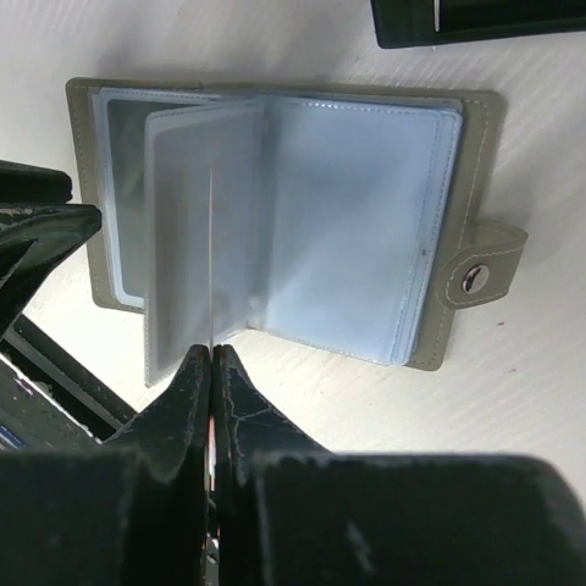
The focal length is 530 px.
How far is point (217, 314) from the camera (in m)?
0.20
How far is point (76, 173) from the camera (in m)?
0.24
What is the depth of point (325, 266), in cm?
20.1
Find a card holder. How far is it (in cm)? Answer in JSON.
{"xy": [308, 225], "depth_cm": 19.8}
